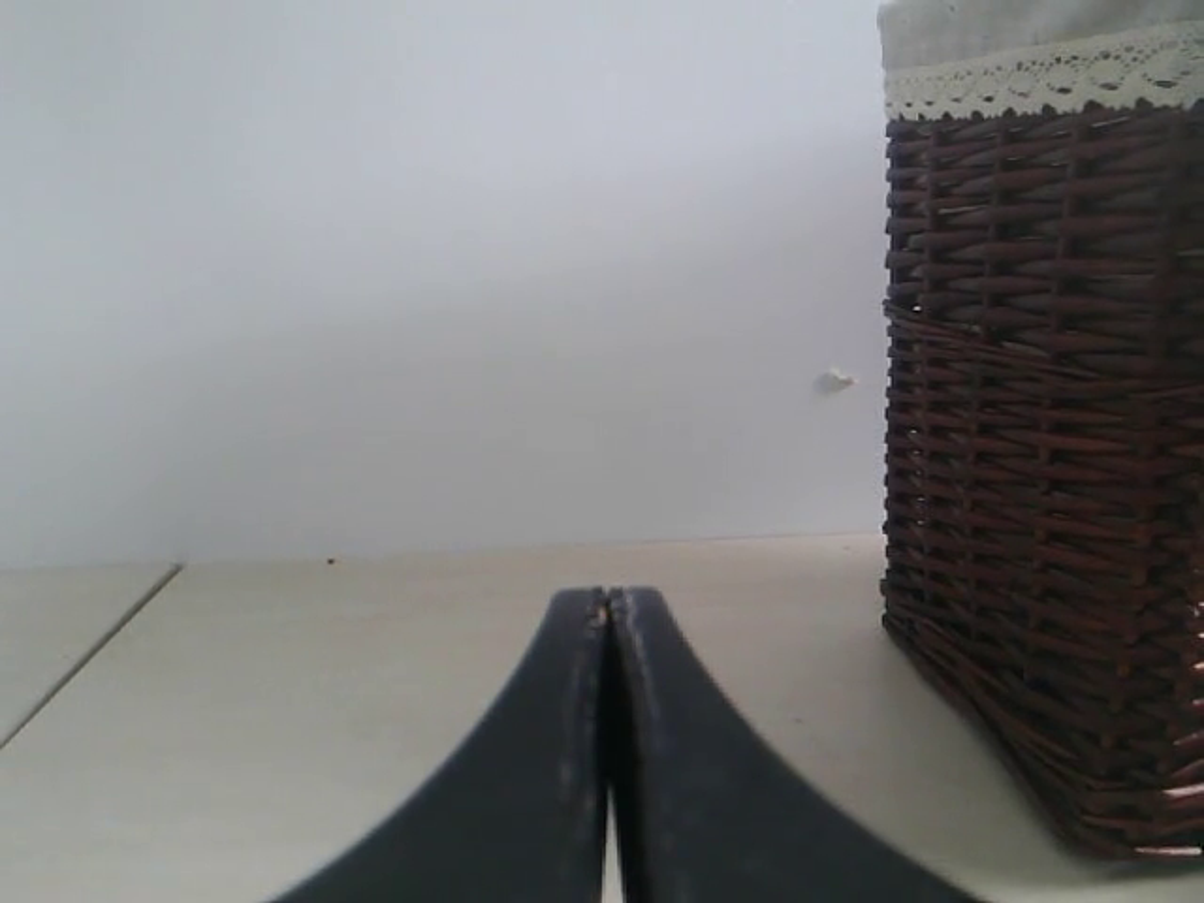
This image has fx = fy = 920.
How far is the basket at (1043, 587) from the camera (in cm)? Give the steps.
Actual size ≈ 29.0 cm
Opposite edges: (1043, 111), (1043, 809)
Size in the image = 809 - 111 = 698 px
Depth = focal length × actual size / size in the image = 920 × 29.0 / 698 = 38.2 cm
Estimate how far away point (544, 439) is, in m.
0.690
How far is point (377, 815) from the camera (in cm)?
44.1
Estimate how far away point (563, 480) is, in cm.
70.0
